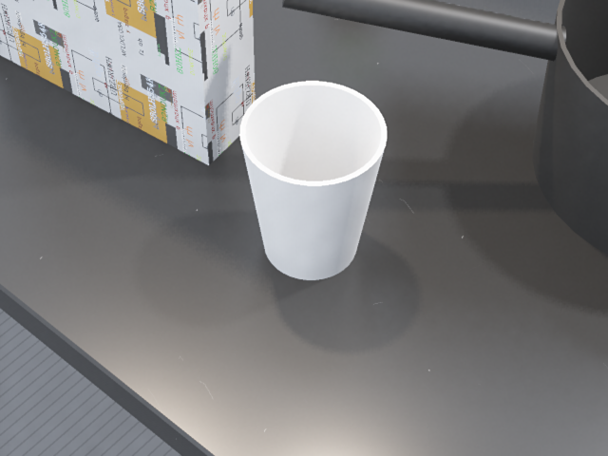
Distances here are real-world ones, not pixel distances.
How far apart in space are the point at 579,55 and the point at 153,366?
0.366 meters

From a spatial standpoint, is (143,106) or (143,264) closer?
(143,264)

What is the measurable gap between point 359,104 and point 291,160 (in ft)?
0.211

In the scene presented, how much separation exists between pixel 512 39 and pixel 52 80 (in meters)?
0.332

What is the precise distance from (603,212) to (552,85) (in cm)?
8.5

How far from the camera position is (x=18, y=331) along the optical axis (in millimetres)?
1635

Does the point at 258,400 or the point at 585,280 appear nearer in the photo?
the point at 258,400

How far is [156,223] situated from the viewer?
786mm

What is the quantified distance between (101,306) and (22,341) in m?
0.923

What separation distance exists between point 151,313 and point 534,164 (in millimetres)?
277

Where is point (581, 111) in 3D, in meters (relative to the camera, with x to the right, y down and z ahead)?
(0.165, -0.069, 0.721)

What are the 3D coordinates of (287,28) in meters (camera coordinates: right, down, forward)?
(-0.012, -0.150, 0.912)

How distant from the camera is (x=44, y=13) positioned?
2.681ft

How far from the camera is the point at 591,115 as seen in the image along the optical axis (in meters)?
0.714

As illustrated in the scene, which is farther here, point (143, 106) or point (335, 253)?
point (143, 106)

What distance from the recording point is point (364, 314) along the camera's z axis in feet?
2.430

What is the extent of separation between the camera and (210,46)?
0.748 m

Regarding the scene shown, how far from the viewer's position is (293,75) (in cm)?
87.8

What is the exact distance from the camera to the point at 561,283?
2.487 ft

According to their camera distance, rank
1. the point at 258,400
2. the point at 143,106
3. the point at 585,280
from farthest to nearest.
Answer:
the point at 143,106
the point at 585,280
the point at 258,400

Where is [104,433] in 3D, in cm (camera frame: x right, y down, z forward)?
(-25.1, 25.9, 153.5)

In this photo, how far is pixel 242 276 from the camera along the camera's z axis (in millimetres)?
758

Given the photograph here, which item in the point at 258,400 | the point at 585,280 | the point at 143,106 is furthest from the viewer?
the point at 143,106
